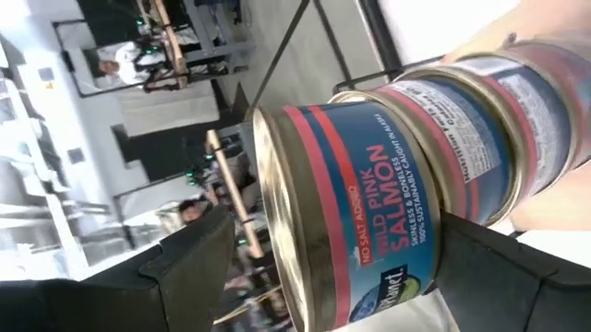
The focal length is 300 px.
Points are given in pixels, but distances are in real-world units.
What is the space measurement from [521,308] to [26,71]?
4631 mm

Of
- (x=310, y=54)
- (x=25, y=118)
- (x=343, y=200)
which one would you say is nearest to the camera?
(x=343, y=200)

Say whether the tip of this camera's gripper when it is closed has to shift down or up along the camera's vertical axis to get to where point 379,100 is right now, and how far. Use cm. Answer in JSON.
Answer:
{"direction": "up", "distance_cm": 4.5}

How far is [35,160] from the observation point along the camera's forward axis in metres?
3.361

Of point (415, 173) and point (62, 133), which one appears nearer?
point (415, 173)

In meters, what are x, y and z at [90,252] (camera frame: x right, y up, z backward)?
(-2.526, -1.010, -3.585)

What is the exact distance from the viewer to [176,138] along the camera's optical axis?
3.892 metres

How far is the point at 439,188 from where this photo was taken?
0.098 meters

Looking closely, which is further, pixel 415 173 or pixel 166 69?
pixel 166 69

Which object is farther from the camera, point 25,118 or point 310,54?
point 25,118

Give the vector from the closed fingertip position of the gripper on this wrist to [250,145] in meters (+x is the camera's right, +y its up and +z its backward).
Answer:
(-0.502, 0.264, -2.976)

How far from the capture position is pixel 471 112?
0.110 metres

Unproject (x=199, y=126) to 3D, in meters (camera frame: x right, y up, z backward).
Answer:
(-1.315, 0.564, -3.984)

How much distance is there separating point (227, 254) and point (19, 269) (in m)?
4.454

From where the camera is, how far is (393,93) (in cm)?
11.4

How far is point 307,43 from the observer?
2.329 meters

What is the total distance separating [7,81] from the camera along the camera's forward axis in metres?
3.221

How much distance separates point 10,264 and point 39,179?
3.059 feet

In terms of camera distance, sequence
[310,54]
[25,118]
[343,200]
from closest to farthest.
1. [343,200]
2. [310,54]
3. [25,118]

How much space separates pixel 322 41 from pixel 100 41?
268.1 cm

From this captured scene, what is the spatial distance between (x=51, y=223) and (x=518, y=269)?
449.0cm

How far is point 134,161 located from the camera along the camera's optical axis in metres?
3.760

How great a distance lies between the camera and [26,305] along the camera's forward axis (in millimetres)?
36

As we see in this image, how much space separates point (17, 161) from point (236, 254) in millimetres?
2682

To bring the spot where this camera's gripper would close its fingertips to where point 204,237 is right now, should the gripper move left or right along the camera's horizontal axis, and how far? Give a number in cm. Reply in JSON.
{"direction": "left", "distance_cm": 3.5}

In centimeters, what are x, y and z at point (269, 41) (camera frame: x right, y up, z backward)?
(-29.0, 126.5, -294.3)

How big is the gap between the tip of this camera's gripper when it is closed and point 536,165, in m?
0.087
